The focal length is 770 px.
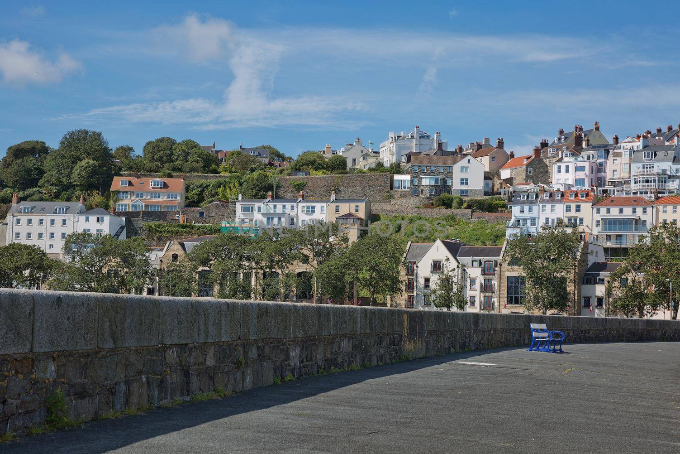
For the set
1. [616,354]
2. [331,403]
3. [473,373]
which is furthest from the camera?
[616,354]

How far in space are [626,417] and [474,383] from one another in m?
3.01

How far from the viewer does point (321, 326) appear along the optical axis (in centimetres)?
1135

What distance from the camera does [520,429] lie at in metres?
7.68

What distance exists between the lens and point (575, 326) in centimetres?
3008

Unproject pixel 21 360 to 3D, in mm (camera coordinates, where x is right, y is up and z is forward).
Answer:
(-2364, -988, 5705)

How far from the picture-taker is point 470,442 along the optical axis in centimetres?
678

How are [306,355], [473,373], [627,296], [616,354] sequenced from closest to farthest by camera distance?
[306,355] < [473,373] < [616,354] < [627,296]

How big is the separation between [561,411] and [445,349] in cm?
952

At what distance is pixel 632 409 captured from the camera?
10080mm

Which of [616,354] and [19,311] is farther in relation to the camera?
[616,354]

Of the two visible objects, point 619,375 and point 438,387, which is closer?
point 438,387

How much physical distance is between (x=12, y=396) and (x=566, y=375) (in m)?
11.4

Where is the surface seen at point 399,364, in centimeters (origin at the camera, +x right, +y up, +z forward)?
(113, -261, 1468)

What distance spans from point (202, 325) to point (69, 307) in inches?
82.6

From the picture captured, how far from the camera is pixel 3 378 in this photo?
5.55 meters

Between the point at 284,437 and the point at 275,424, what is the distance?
53 centimetres

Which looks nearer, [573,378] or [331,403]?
[331,403]

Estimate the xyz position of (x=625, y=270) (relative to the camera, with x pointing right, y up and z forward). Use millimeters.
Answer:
(27614, -4190, 74447)

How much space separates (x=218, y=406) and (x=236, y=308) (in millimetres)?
1277

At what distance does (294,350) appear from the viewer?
10628 mm

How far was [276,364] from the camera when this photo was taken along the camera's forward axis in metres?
10.00

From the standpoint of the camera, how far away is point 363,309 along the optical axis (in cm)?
1322
